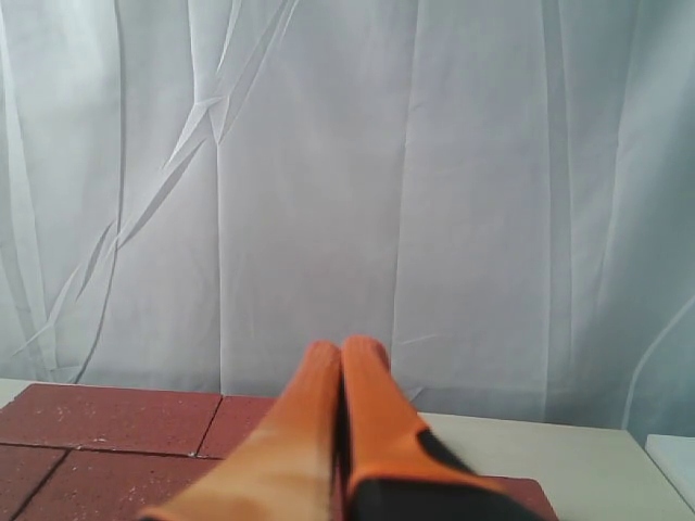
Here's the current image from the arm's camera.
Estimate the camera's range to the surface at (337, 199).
Maybe 29.0 in.
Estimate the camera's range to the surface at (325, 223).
Maybe 29.2 in.
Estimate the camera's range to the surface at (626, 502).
Maybe 23.6 in.
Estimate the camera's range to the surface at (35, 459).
Maybe 20.8 in.
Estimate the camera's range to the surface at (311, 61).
Maybe 27.4 in.
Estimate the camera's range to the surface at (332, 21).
Maybe 26.9 in.
